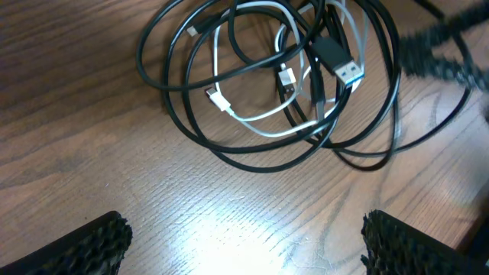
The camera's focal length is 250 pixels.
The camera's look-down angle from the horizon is 69°.
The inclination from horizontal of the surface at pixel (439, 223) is 0°.
